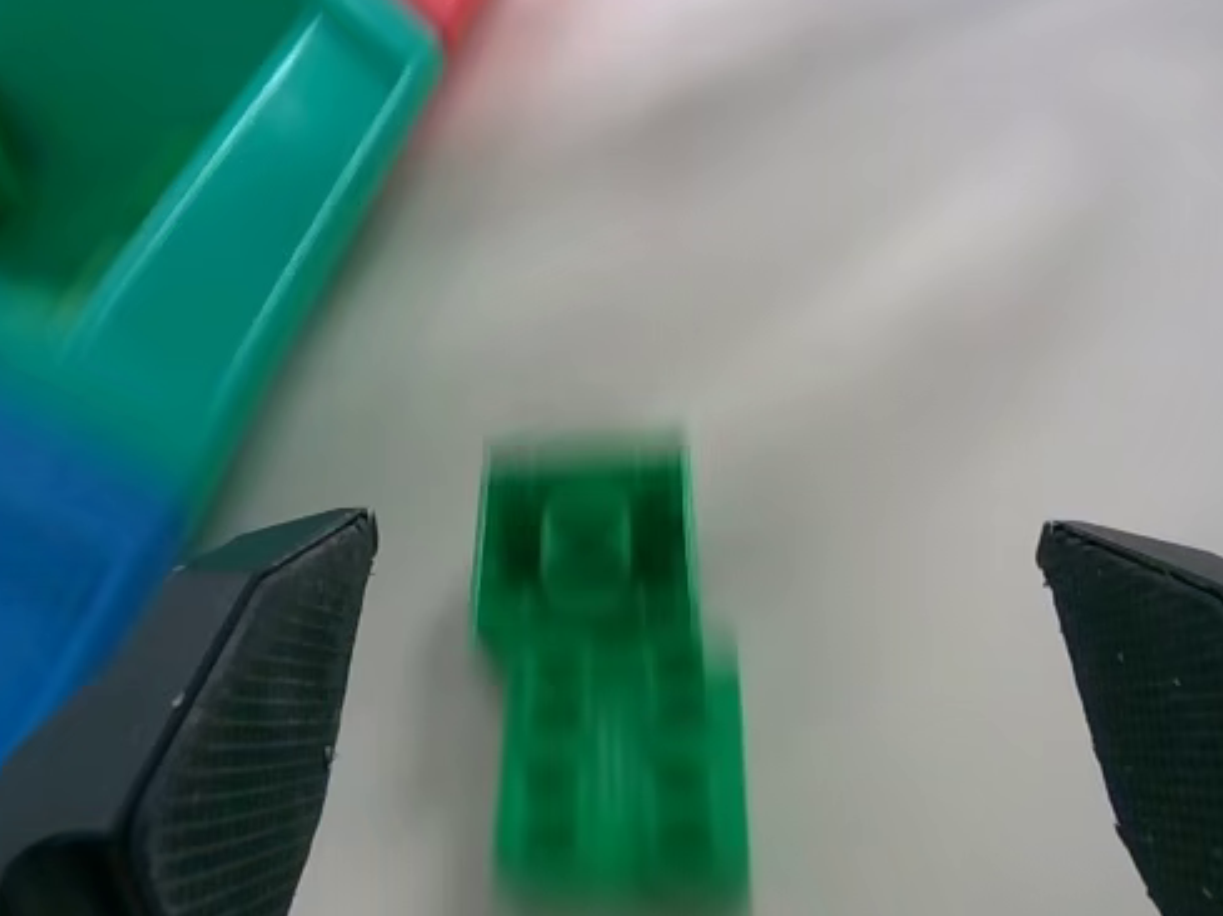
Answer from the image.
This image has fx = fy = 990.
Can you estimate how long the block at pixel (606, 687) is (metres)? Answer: Approximately 0.072 metres.
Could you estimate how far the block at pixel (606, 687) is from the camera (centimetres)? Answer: Approximately 14.3 centimetres.
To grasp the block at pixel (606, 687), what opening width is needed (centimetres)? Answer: Approximately 3.4 centimetres.
